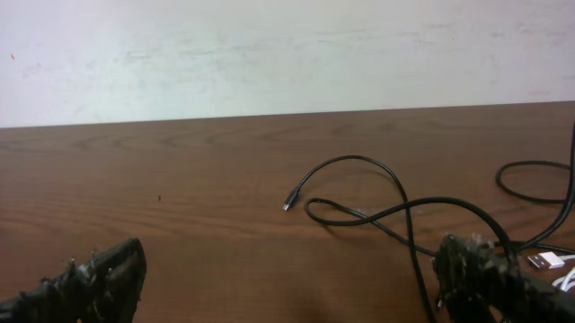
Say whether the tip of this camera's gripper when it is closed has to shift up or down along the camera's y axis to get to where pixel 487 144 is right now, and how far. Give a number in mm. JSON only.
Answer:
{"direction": "up", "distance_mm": 59}

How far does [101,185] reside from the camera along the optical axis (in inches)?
17.94

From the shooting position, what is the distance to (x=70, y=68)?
2.035 feet

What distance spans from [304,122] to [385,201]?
0.880ft

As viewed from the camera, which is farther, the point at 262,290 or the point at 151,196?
the point at 151,196

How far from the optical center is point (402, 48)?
0.534 m

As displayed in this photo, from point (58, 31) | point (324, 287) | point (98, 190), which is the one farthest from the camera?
point (58, 31)

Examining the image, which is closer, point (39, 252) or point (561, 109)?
point (39, 252)

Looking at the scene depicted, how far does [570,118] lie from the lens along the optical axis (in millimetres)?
492

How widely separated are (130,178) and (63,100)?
368 millimetres

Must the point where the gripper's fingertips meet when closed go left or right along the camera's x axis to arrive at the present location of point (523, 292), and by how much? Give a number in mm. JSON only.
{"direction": "right", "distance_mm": 50}

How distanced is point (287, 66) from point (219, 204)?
31.7cm

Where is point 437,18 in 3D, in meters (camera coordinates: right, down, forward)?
(0.267, -0.248, 0.504)

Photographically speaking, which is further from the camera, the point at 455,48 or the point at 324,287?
the point at 455,48

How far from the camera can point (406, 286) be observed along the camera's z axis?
0.263 meters

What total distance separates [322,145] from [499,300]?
17.14 inches

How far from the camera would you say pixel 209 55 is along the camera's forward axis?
57.6cm

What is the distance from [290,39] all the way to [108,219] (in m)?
0.424

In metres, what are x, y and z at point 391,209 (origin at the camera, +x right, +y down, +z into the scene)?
(0.126, 0.058, 0.344)

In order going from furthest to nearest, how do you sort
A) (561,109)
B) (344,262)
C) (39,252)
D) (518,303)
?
(561,109), (39,252), (344,262), (518,303)

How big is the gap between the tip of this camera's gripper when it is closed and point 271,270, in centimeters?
21.3

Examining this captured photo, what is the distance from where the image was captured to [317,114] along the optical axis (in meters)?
0.610

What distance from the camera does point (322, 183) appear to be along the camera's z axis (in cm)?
40.7

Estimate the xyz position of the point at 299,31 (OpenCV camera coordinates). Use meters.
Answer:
(0.027, -0.239, 0.538)

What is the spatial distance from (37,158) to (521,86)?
939 mm

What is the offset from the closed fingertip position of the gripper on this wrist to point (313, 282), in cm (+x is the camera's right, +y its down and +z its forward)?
(2.7, 8.1, 18.2)

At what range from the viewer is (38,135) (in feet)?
2.169
